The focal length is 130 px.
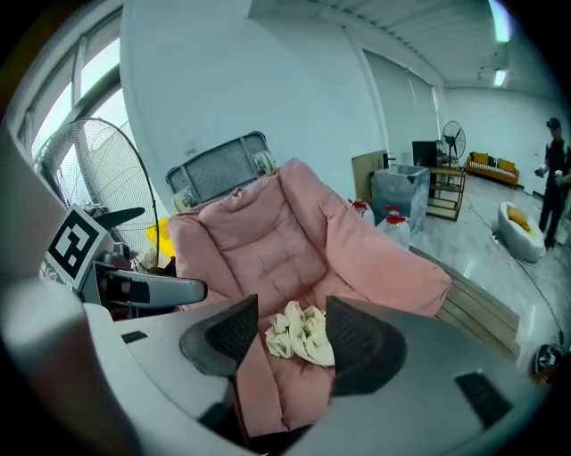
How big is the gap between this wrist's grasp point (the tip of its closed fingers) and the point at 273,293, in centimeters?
46.5

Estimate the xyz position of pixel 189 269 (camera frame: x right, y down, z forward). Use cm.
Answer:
(-33.1, 13.7, 38.3)

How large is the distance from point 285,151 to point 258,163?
1.184 feet

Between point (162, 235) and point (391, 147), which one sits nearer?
point (162, 235)

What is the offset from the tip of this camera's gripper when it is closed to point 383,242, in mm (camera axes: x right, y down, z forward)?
(291, -11, 247)

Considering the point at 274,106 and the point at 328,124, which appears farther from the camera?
the point at 328,124

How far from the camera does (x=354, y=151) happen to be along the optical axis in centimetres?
123.9

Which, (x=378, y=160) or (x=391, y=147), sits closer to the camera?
(x=378, y=160)

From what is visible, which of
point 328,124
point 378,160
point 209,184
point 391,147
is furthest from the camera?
point 391,147

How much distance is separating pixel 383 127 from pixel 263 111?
1.47m

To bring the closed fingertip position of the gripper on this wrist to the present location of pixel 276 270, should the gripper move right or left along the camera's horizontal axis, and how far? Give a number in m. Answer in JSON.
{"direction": "left", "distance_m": 0.044}

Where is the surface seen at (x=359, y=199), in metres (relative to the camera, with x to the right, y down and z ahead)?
(0.844, -0.355, 1.479)

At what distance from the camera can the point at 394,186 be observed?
1.16 meters

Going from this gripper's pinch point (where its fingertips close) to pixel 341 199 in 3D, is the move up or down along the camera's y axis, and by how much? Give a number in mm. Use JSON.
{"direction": "up", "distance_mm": 168}

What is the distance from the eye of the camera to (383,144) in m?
1.34

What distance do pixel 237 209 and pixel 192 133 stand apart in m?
0.81

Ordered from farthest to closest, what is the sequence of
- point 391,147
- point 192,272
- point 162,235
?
point 391,147
point 162,235
point 192,272

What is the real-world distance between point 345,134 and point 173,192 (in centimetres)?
155.2

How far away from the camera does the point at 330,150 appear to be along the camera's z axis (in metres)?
1.15

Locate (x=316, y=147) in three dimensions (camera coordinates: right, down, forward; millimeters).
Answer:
(251, -732, 1087)

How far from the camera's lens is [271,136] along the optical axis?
93.4 cm

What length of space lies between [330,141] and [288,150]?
0.44 metres

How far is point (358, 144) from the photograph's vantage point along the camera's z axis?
122.3 cm

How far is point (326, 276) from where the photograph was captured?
525 mm

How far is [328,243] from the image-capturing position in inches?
19.97

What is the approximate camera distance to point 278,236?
0.58 meters

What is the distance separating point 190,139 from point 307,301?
1.25 m
